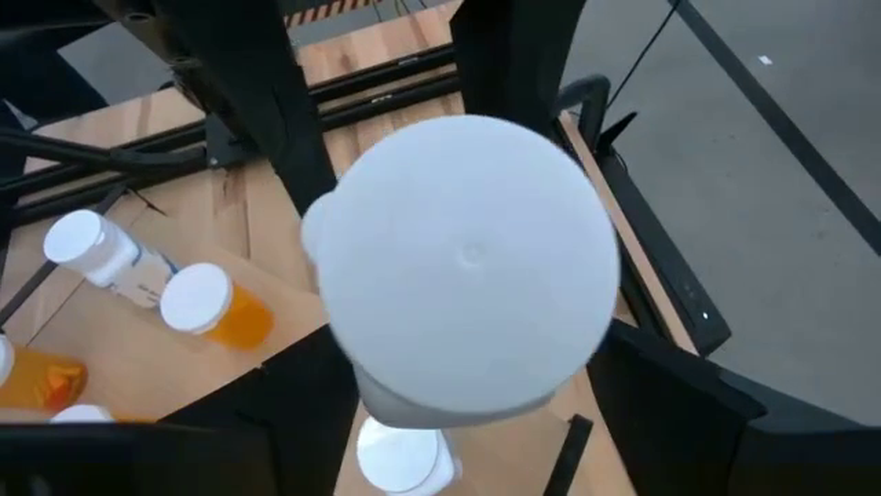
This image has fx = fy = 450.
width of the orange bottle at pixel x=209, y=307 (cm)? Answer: 4.3 centimetres
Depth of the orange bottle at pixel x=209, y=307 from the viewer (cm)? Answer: 27.2 centimetres
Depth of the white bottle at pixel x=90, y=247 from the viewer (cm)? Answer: 28.5 centimetres
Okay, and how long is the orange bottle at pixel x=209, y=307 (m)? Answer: 0.076 metres
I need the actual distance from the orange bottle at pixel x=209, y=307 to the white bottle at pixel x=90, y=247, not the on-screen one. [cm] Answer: 9.3 centimetres
